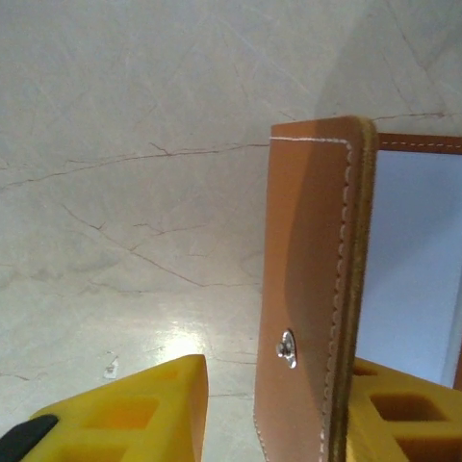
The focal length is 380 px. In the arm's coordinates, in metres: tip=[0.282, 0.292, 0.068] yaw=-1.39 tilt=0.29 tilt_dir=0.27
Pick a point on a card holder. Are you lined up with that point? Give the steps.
Card holder: pixel (310, 308)
Where the gripper would land: (264, 308)
Gap right in the image ≈ 0.010 m
Gap up in the image ≈ 0.021 m
Image right, in the arm's axes = (cos(yaw), sin(yaw)) = (cos(-1.39), sin(-1.39)) = (0.180, -0.984)
Image up, in the arm's axes = (-sin(yaw), cos(yaw)) = (0.984, 0.180)
Move = gap right × image right + gap up × image up = 0.010 × (0.180, -0.984) + 0.021 × (0.984, 0.180) = (0.022, -0.006) m
New position = tip + move = (0.282, 0.292) + (0.022, -0.006) = (0.304, 0.286) m
Length of the move = √(0.022² + (-0.006)²) = 0.023 m
Lined up (within 0.02 m)? 0.023 ≥ 0.02, so no
